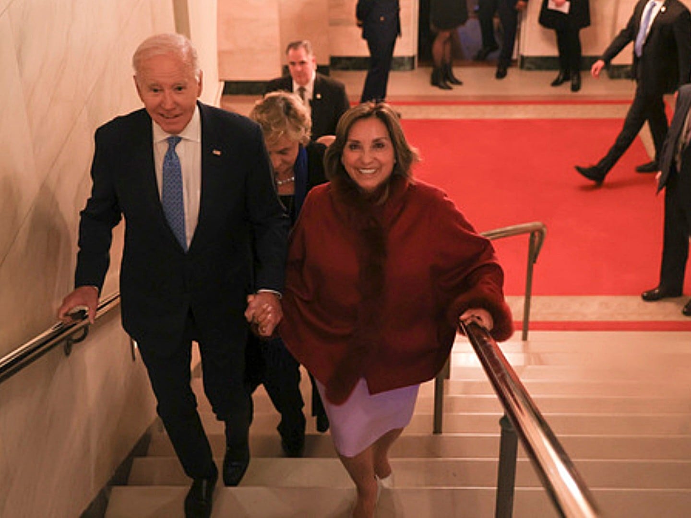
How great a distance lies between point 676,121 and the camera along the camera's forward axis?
616 cm

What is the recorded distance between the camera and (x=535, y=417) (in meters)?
2.11

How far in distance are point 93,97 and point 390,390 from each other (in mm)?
1653

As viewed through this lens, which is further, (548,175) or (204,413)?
(548,175)

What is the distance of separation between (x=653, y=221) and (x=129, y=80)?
5.58m

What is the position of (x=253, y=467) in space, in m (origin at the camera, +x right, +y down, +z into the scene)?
(-0.39, 0.88, 3.62)

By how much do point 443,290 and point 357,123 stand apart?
64cm

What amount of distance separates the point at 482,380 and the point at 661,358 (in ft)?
3.86

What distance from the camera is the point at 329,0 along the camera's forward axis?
39.6 ft

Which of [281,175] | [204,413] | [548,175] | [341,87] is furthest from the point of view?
[548,175]

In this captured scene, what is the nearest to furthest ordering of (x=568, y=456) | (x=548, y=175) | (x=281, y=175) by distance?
(x=568, y=456)
(x=281, y=175)
(x=548, y=175)

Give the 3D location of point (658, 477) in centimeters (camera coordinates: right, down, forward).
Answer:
(130, 91, 362)

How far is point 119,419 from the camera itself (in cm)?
375

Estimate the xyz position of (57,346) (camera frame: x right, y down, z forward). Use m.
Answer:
(-1.03, 0.31, 3.05)

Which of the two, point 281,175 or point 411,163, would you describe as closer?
point 411,163

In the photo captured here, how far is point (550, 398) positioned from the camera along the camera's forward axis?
4766 mm

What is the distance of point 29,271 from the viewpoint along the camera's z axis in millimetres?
2896

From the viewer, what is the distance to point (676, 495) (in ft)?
10.7

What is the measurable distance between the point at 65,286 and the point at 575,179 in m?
6.67

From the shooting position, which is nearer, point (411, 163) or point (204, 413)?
point (411, 163)

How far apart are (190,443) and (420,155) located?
54.5 inches

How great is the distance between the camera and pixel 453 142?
9.89m

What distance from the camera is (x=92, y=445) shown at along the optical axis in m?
3.45
